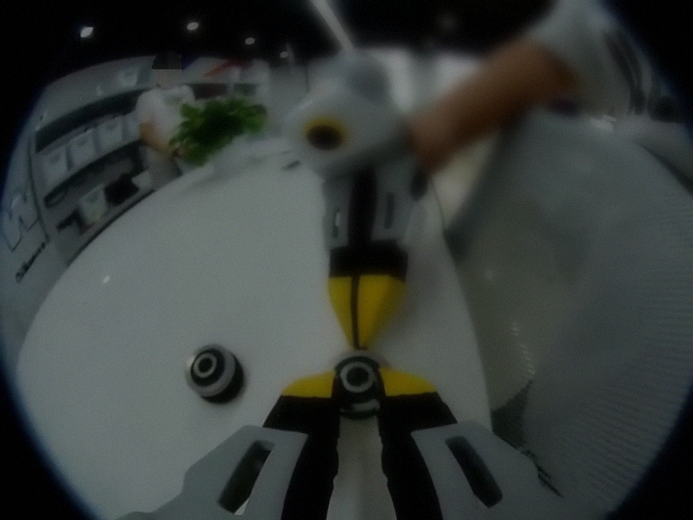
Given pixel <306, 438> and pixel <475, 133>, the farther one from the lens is pixel <475, 133>.
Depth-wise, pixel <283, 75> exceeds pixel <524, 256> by 306.6 centimeters.
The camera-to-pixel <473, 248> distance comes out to 23.4 centimeters.
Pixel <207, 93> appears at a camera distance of 208.6 centimeters.
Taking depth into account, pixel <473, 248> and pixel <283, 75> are 502.1 centimeters apart.
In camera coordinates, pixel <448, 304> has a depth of 18.1 centimeters.
